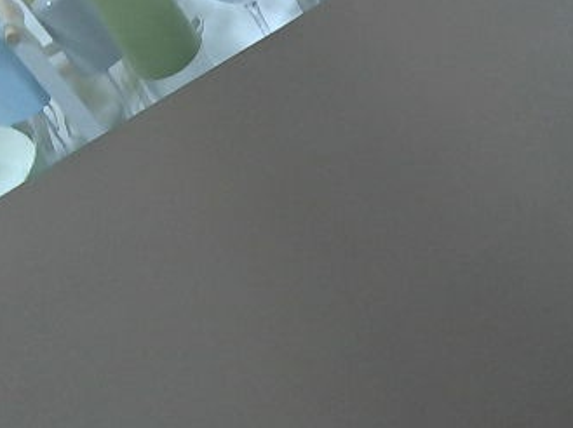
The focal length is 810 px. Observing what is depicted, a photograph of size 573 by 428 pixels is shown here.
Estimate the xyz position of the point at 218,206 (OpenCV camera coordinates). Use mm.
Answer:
(-51, -6, 630)

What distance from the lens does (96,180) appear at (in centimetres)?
70.0

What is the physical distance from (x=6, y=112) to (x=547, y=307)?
57.5 cm

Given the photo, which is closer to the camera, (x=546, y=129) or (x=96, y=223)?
(x=546, y=129)

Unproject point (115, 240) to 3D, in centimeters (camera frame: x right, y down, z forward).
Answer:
(-13.0, 2.0, 65.1)

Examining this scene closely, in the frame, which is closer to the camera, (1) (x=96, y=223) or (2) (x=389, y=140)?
(2) (x=389, y=140)

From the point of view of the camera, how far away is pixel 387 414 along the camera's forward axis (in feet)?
1.579

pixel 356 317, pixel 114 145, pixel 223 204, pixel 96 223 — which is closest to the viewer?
pixel 356 317

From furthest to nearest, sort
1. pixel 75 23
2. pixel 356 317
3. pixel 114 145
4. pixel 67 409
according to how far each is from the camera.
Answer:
pixel 75 23 > pixel 114 145 > pixel 67 409 > pixel 356 317

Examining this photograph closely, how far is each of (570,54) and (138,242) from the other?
14.05 inches

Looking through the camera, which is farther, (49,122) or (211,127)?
(49,122)

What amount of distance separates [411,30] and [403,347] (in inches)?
11.27

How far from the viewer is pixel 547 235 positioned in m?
0.503

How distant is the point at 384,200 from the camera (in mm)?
571

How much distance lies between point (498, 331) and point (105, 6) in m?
0.451

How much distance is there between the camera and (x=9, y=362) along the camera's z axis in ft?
2.039

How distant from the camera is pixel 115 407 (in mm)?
561

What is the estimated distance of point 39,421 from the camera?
58.0 cm

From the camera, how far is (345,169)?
23.70 inches

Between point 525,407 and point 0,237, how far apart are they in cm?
45.5

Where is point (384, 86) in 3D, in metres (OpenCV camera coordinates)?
(0.077, -0.102, 0.637)

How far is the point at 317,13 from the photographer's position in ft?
2.360

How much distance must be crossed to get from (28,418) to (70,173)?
0.717 feet
